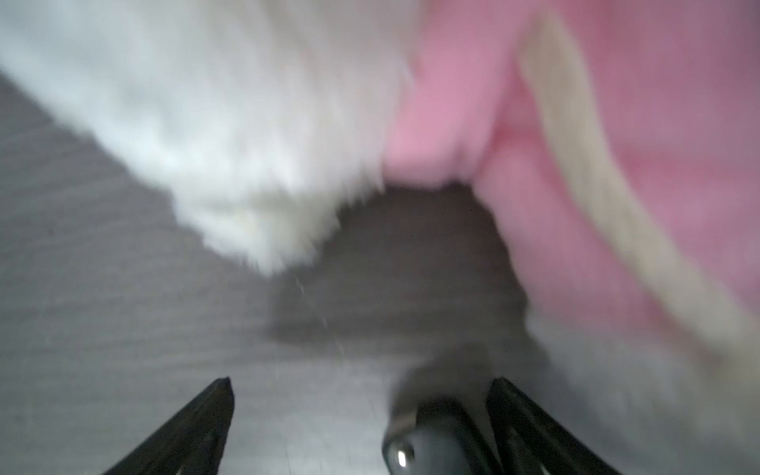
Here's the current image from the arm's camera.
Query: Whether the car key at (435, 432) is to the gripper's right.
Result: yes
